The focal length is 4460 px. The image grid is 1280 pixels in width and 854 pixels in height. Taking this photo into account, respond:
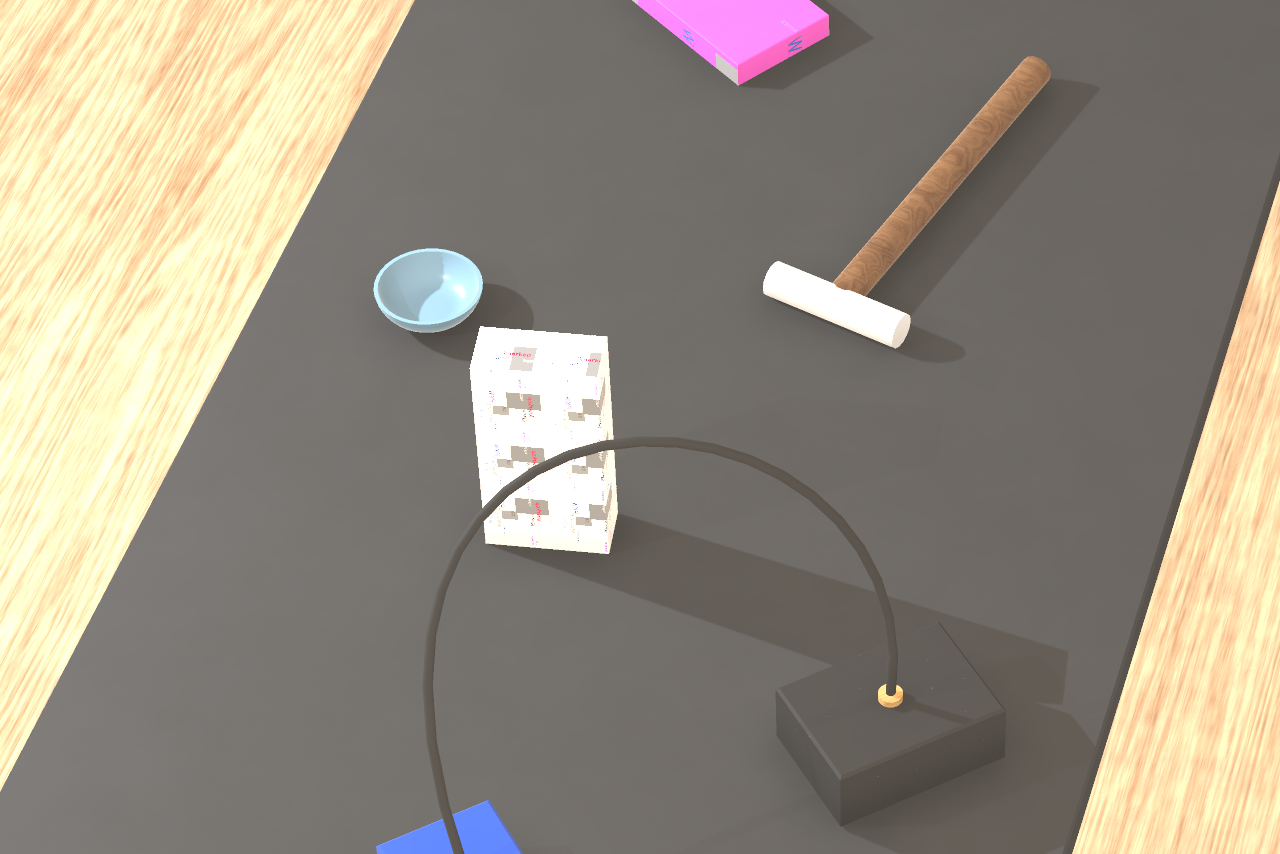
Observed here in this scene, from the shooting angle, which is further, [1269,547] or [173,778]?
[1269,547]

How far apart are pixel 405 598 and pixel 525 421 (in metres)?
0.162

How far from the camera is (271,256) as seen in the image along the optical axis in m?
4.651

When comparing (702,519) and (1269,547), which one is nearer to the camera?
(702,519)

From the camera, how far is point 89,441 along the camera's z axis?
4.473 m

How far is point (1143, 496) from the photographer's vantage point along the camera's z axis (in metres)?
3.141

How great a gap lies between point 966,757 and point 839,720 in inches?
3.55

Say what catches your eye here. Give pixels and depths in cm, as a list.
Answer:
- box (538,422): 303.5 cm

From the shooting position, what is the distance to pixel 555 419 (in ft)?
9.941

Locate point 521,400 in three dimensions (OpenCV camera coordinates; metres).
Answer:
(-0.080, -0.018, 3.022)

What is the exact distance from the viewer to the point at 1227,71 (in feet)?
11.318

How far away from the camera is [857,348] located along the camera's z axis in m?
3.254

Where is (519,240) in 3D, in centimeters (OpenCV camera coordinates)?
(-9.0, -14.0, 334.7)

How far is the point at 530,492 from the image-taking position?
121.52 inches

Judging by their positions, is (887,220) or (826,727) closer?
(826,727)

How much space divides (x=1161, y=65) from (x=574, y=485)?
67.2 cm

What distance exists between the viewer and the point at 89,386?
4527 millimetres

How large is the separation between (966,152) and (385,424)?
1.631ft
